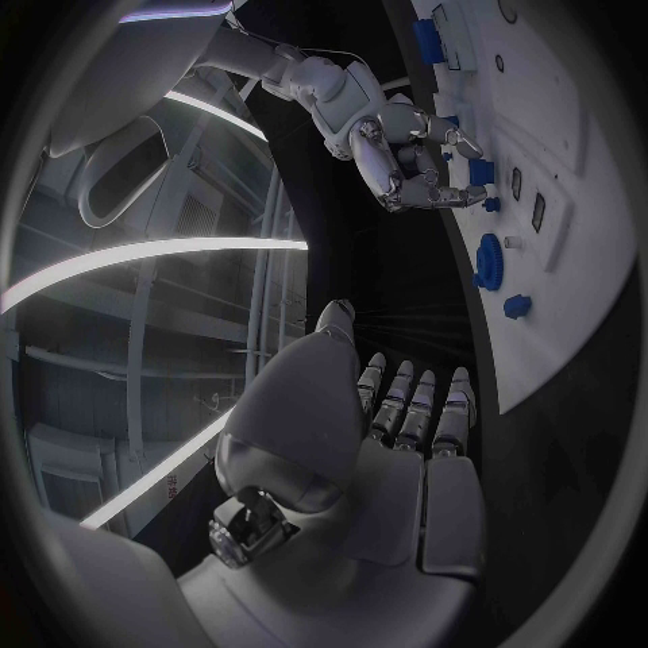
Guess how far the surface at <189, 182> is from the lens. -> About 1.86 metres
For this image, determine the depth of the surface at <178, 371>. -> About 1.75 metres
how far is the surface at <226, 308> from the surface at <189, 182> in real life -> About 1.58 metres
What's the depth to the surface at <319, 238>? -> About 1.67 metres
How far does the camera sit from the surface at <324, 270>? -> About 1.63 metres
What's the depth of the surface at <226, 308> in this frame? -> About 2.23 metres
